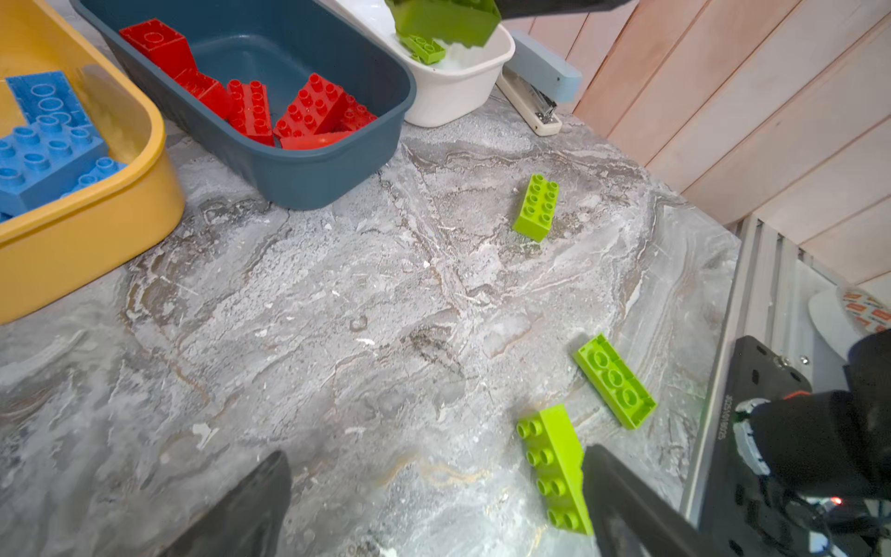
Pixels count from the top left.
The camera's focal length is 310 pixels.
Tell me how much farther the gripper must advance to line up with the yellow tub located at [66, 242]. (Unit: m) Leave out the unit. Answer: 0.098
Tell me how much farther the gripper must advance to line up with the dark teal plastic tub located at [270, 41]. (Unit: m) Leave out the unit. Answer: 0.356
To line the hand up with the dark teal plastic tub located at [270, 41], how far left or right, and how far up or down? (Unit: m) Leave out the unit. Positive means right and down. Answer: [-0.175, -0.158]
hmm, the yellow tub located at [66, 242]... left of my hand or right? Answer: left
